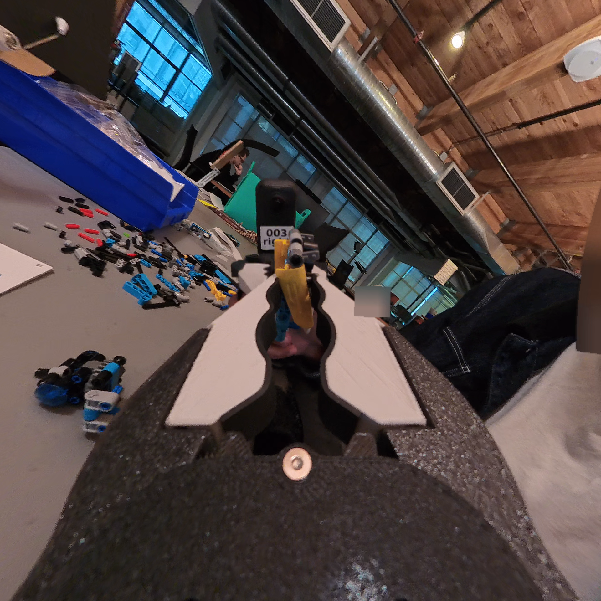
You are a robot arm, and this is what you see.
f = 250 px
**Question:** Of the surface at (483, 253) and the surface at (512, 402), which has the smaller depth? Return JSON.
**Answer:** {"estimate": "surface at (512, 402)"}

**Question:** From the camera's point of view, how much farther is the surface at (544, 72) than the surface at (477, 307) (centimetres)? Return JSON.
**Answer:** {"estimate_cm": 165}

**Question:** Which sits closer to the camera, the surface at (493, 201) or the surface at (359, 1), in this frame? Return JSON.
**Answer:** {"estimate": "surface at (359, 1)"}

